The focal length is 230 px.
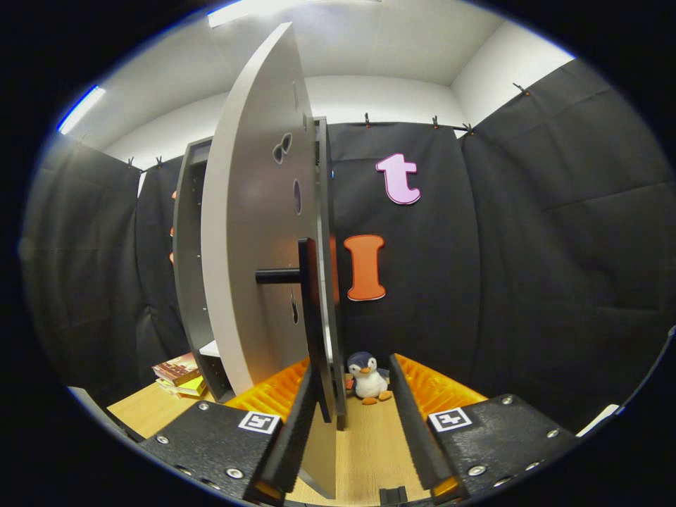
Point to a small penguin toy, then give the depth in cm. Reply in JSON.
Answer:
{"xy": [367, 378], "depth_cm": 59.3}

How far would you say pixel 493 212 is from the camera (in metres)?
0.731

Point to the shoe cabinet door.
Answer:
[250, 232]

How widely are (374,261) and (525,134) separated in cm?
80.7

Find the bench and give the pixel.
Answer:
(370,436)

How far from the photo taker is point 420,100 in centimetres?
104.2

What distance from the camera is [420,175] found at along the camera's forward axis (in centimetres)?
84.1

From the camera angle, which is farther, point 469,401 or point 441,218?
point 441,218

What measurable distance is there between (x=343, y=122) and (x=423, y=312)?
1.100 m

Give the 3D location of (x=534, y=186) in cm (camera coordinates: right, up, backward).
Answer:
(63.4, 26.4, -51.8)

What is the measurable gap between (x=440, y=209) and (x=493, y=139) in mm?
425

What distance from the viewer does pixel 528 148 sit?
497 mm

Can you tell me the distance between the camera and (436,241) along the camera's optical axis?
0.816 m

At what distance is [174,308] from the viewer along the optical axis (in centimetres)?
85.4

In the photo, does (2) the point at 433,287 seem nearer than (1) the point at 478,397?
No

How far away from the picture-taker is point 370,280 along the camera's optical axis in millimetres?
847

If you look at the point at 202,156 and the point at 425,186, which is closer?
the point at 202,156

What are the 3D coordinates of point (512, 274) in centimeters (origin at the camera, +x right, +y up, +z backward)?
(61.7, -7.8, -64.5)

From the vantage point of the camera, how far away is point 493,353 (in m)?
0.685

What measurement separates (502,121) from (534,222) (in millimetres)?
473
